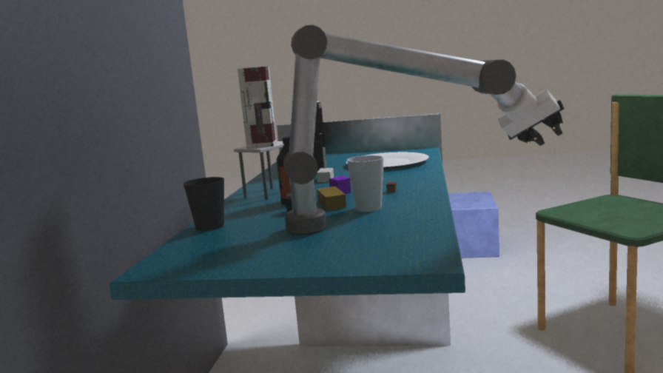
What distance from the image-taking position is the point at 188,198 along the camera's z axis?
116.9cm

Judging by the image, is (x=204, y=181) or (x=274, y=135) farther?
(x=274, y=135)

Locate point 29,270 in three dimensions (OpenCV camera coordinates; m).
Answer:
(-0.620, 0.173, 1.189)

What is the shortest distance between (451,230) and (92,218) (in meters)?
0.888

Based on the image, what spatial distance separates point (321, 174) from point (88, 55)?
658mm

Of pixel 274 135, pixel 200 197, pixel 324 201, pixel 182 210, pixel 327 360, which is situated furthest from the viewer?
pixel 327 360

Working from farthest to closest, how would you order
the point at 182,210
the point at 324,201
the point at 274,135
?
the point at 182,210
the point at 274,135
the point at 324,201

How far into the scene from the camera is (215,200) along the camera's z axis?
116.4 cm

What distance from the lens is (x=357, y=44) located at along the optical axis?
1027 mm

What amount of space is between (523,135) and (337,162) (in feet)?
2.643

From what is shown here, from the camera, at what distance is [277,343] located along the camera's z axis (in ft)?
7.471

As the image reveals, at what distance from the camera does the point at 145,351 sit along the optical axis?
1.645 m

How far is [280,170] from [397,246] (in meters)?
0.437

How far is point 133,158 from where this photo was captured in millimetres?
1634

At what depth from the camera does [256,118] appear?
4.581 feet

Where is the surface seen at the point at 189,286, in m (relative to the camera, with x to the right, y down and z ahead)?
(-0.222, 0.155, 0.900)

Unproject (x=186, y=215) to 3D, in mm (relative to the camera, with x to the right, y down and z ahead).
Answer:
(-495, 99, 1968)

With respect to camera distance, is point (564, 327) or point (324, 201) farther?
point (564, 327)

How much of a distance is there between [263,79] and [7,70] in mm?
534

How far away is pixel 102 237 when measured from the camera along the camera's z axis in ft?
4.785

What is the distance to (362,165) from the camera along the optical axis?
1.187m

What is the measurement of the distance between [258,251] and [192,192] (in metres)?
0.227

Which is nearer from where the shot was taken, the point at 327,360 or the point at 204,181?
the point at 204,181
